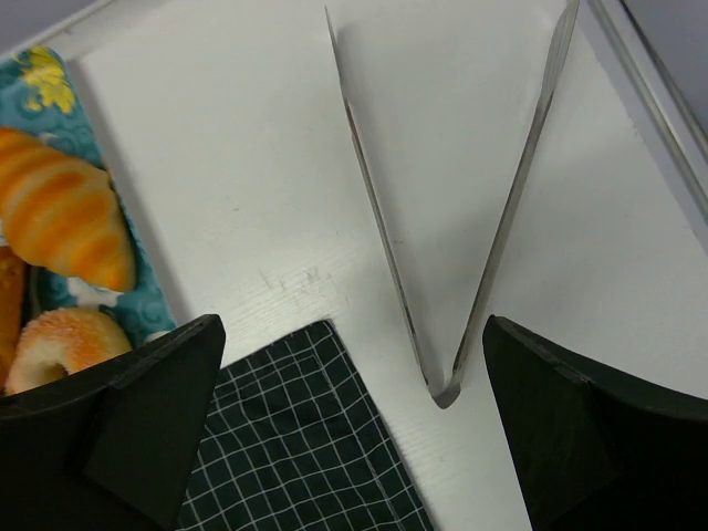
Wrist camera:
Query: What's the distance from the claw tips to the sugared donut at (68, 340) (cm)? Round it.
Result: About 23cm straight-line.
